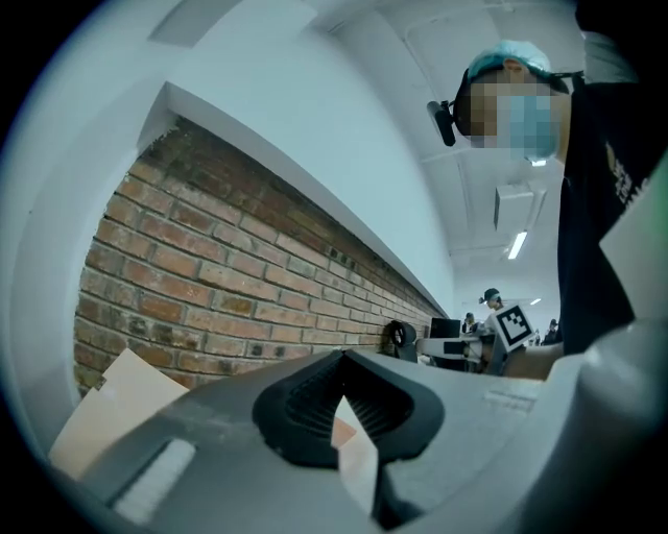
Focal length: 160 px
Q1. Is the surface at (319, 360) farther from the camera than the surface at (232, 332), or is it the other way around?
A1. The surface at (232, 332)

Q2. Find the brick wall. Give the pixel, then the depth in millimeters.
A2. (209, 272), 337mm

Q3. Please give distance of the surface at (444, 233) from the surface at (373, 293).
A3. 2541mm

